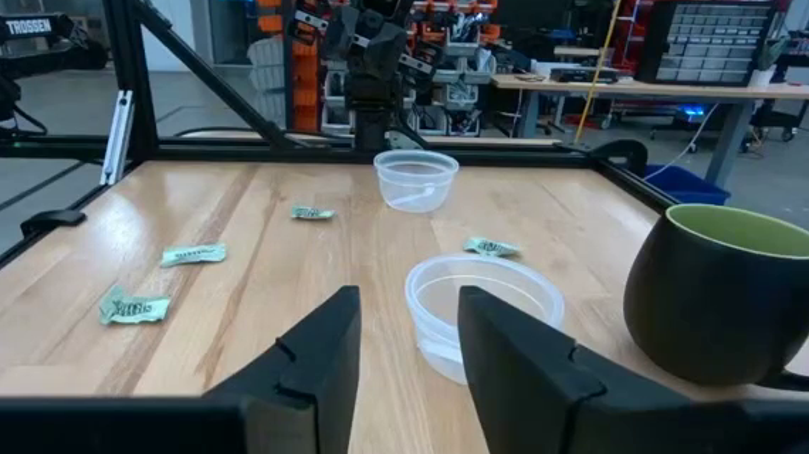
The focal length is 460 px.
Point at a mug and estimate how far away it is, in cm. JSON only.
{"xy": [721, 274], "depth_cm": 27.2}
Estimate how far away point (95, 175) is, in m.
0.74
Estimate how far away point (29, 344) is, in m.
0.33
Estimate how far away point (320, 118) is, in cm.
267.3
